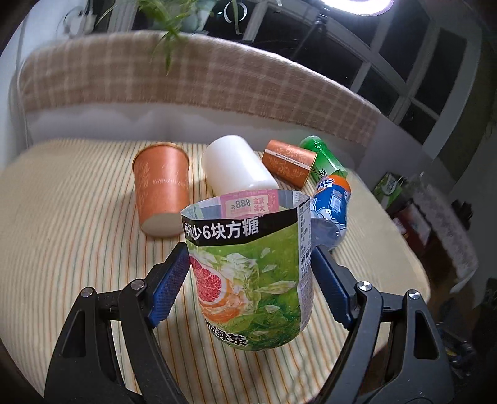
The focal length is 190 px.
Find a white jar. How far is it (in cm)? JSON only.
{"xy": [232, 167], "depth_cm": 21.1}
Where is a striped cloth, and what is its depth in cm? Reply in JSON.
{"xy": [90, 213], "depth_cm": 17.0}
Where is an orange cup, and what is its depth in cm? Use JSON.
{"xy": [161, 166], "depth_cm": 17.7}
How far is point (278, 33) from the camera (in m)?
0.772
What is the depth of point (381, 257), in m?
0.277
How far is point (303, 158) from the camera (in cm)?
29.8
